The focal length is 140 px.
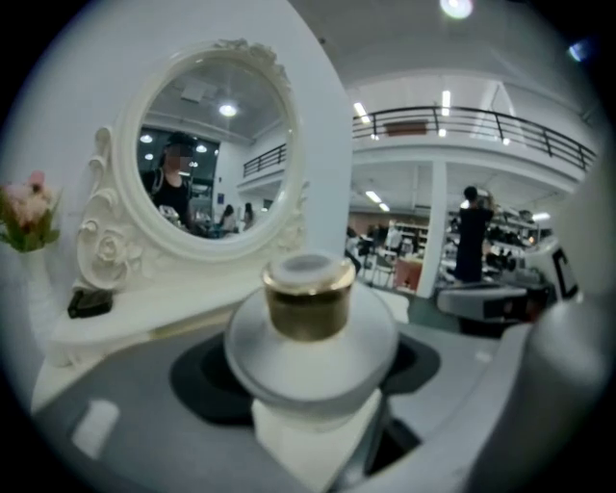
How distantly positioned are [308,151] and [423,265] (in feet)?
8.337

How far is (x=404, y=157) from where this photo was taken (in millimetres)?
2104

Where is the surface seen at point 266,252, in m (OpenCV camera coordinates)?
(-0.134, 0.019, 0.448)

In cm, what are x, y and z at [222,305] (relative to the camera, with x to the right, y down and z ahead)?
(-16.7, 11.5, 24.8)

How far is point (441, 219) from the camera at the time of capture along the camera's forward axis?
181.0 centimetres

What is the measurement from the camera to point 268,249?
45.3 centimetres

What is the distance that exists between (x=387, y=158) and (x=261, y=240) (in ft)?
9.916

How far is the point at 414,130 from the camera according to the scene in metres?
2.034

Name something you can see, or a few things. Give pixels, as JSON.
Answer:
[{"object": "small bottle", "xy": [310, 332]}]

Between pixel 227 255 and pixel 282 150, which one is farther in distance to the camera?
pixel 282 150

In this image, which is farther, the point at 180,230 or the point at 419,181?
the point at 419,181

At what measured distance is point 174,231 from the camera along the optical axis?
0.804 ft

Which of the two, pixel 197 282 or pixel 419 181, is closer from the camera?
pixel 197 282

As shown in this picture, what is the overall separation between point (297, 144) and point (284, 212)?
0.888ft

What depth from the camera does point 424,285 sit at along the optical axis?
204.3cm

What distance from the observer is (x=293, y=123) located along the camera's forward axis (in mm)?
436

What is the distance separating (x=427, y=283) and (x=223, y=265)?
9.296 feet

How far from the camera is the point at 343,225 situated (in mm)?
1014
